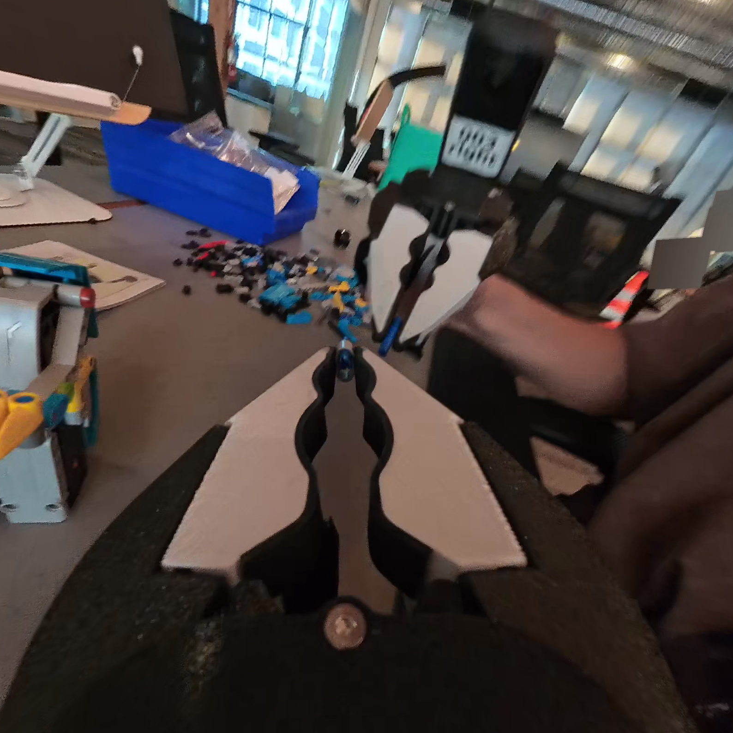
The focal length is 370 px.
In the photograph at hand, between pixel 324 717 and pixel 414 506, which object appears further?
pixel 414 506

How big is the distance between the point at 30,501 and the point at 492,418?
326 mm

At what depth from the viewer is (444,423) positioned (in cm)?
9.5

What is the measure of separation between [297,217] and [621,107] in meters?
6.629

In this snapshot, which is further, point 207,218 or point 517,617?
point 207,218

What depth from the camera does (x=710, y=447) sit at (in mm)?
270

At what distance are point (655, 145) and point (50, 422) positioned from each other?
23.391 ft

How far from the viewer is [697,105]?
4993mm

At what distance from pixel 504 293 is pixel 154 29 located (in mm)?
539

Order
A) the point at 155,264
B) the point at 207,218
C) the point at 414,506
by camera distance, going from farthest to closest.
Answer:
the point at 207,218
the point at 155,264
the point at 414,506

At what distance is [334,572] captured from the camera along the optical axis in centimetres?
19.5

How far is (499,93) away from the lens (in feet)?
0.715

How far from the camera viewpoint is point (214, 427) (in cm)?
9.1

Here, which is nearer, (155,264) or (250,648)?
(250,648)

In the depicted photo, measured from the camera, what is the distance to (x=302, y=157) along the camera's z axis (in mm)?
4183

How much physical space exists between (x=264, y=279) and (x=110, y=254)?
172 millimetres

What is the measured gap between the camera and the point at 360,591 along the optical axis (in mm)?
192

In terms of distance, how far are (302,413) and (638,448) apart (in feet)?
1.155

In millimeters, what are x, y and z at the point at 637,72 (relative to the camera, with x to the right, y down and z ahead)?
(3360, -3648, 5025)

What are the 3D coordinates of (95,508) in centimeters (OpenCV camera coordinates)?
(-14.0, 7.4, 18.1)

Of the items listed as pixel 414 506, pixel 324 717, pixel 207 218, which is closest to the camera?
pixel 324 717

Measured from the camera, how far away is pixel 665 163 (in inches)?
209.84

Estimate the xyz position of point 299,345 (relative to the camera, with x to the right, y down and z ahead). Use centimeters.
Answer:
(-7.1, -2.0, 38.3)
